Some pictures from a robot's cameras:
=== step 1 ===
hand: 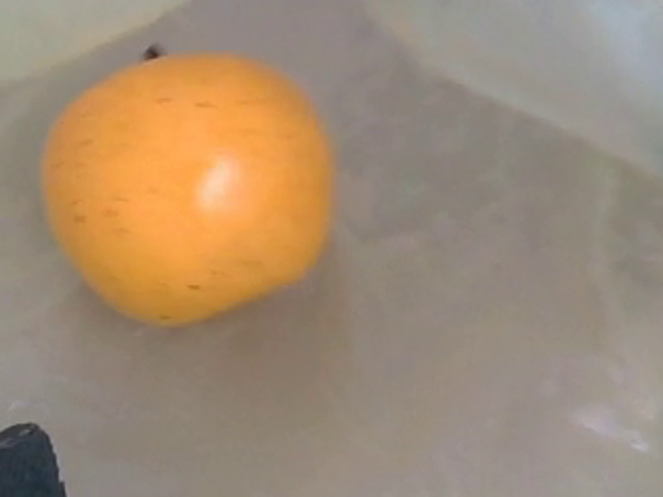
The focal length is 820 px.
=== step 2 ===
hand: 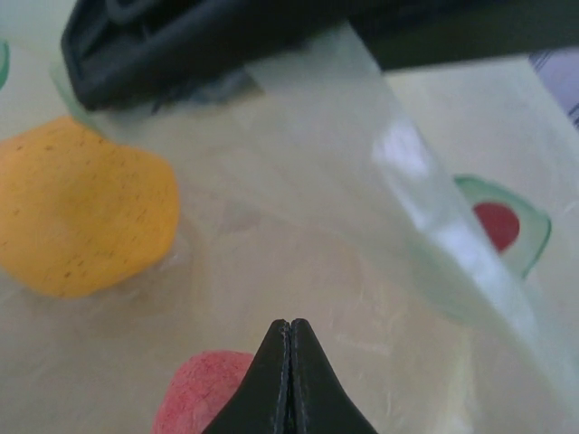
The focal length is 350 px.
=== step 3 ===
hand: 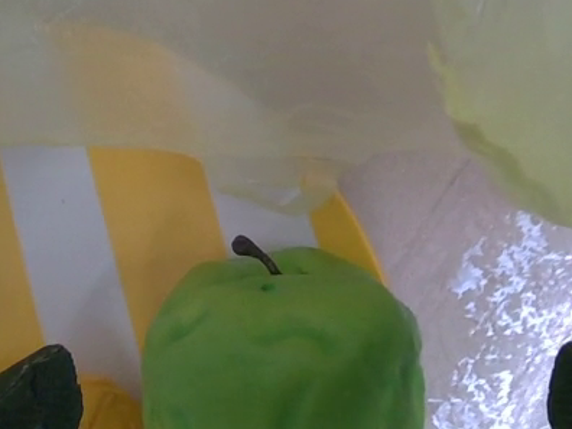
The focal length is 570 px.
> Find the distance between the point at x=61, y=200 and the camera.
Approx. 183 millimetres.
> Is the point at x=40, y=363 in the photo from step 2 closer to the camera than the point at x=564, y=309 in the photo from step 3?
Yes.
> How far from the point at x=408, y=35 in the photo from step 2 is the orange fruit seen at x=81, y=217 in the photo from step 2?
Approx. 125 millimetres.
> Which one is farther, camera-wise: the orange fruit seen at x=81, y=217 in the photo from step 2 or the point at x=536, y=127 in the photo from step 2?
The point at x=536, y=127 in the photo from step 2.
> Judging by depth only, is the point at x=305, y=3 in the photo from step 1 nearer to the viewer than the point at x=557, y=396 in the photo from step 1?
No.
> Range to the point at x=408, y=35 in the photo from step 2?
Approx. 51 millimetres.
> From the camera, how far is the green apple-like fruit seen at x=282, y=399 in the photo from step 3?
Approx. 112 millimetres.
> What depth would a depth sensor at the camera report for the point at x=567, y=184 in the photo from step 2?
Approx. 282 millimetres.
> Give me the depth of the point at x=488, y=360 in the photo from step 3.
Approx. 178 millimetres.
